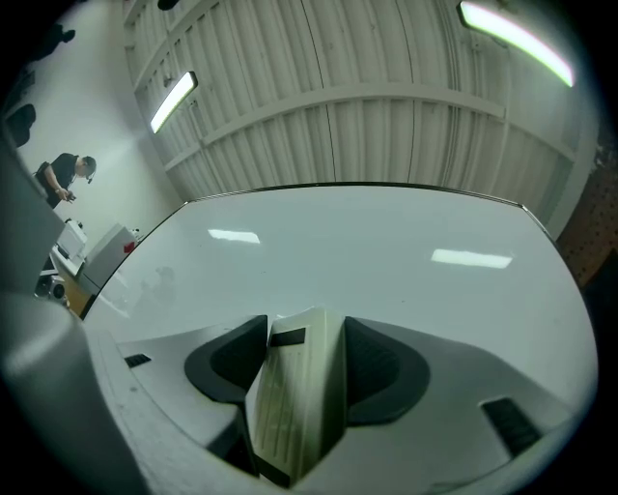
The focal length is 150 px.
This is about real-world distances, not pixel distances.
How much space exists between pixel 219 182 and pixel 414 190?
96.79 inches

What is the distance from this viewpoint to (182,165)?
6.264 feet

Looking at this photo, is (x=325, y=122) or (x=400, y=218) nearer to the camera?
(x=400, y=218)

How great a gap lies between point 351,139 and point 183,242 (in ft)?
4.701

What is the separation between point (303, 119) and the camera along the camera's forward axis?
3.601 feet

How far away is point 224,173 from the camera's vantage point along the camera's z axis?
1.813 meters

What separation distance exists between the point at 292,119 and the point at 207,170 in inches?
62.25

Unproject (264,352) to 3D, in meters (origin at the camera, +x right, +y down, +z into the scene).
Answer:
(-0.029, 0.073, 0.084)

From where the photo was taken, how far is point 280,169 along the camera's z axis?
155.3 centimetres

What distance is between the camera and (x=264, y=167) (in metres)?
1.588

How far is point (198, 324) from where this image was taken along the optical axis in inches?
5.17

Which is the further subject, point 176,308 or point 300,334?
point 176,308

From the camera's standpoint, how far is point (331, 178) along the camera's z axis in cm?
144.1

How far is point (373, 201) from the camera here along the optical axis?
0.196 m

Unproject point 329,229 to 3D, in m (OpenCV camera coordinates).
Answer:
(0.027, -0.018, 0.169)

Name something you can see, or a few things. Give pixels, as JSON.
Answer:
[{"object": "eraser", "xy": [294, 397]}, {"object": "person", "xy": [68, 175]}]

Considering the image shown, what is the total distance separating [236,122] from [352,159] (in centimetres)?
124.5

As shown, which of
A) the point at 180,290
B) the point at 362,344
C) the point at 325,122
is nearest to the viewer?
the point at 362,344
